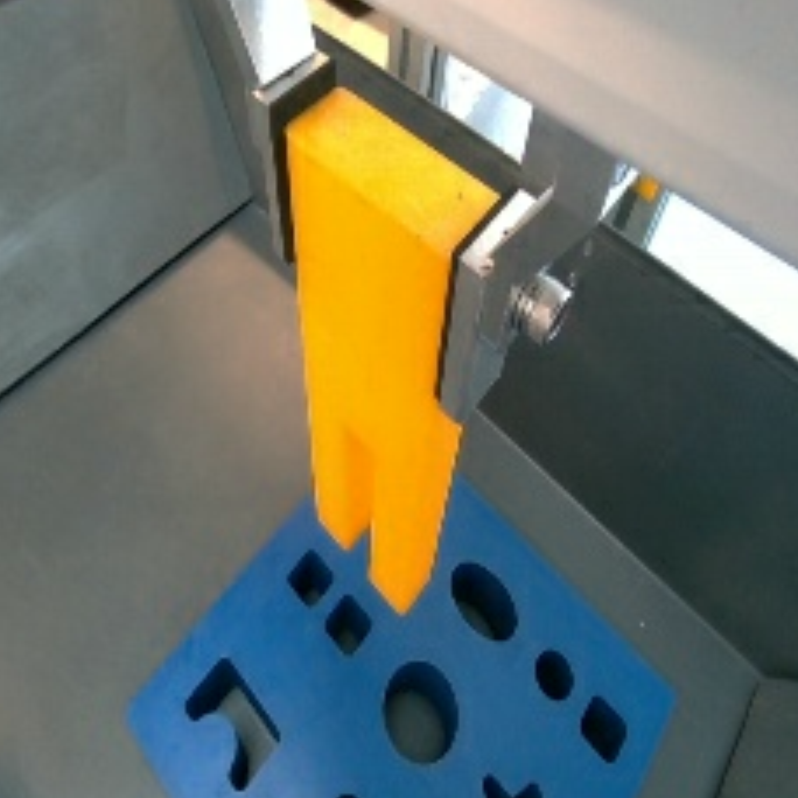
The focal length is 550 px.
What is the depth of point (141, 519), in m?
0.411
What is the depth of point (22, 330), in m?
0.462
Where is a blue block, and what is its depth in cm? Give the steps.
Position in the image: (540, 708)
Opposite edges: (159, 671), (652, 671)
Span in the image = 652 - 159 = 493 px
Actual span ≈ 29.2 cm
Depth = focal length * actual span / span in the image = 550 * 29.2 / 493 = 32.6 cm
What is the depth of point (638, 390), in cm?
36.2
